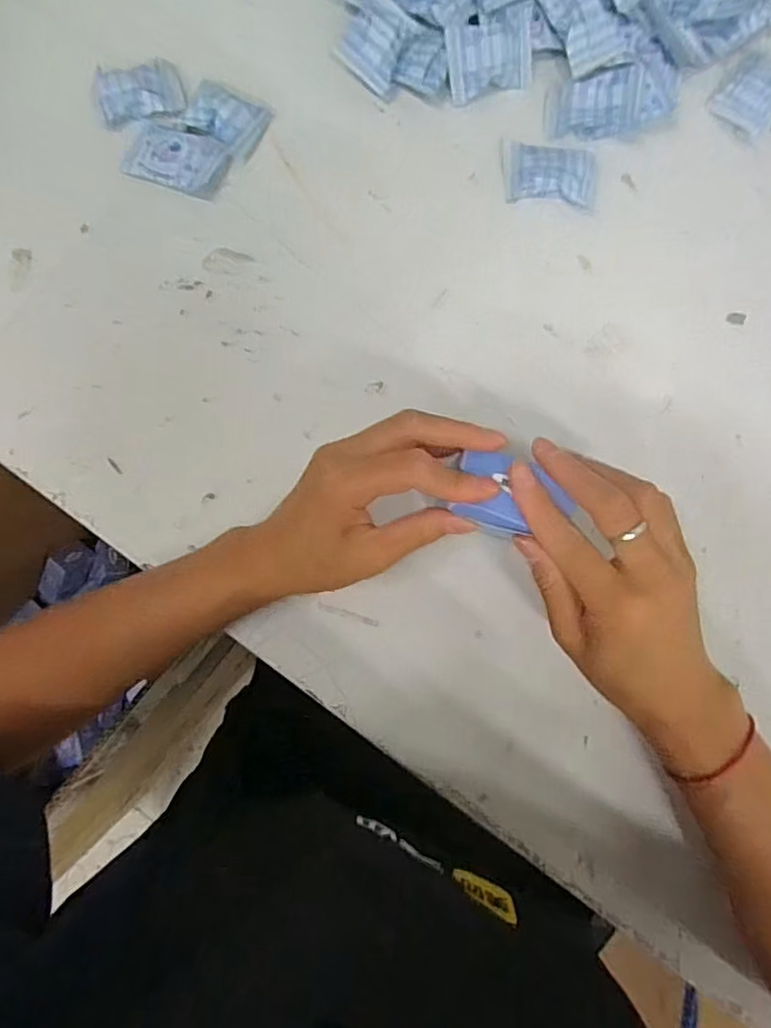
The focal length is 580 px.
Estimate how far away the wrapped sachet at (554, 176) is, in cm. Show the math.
Opposite edges: (503, 171), (596, 181)
Actual size: about 6.4 cm
Apparent size = sqrt((596 - 503)^2 + (181 - 171)^2) = 94 px
Depth = focal length * actual size / apparent size = 580 * 6.4 / 94 = 39.5 cm
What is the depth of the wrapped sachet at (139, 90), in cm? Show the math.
Opposite edges: (95, 102), (183, 82)
Actual size: about 6.0 cm
Apparent size = sqrt((183 - 95)^2 + (102 - 82)^2) = 90 px
Depth = focal length * actual size / apparent size = 580 * 6.0 / 90 = 38.7 cm
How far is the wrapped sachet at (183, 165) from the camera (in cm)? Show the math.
Opposite edges: (131, 143), (226, 175)
Actual size: about 6.8 cm
Apparent size = sqrt((226 - 131)^2 + (175 - 143)^2) = 100 px
Depth = focal length * actual size / apparent size = 580 * 6.8 / 100 = 39.4 cm
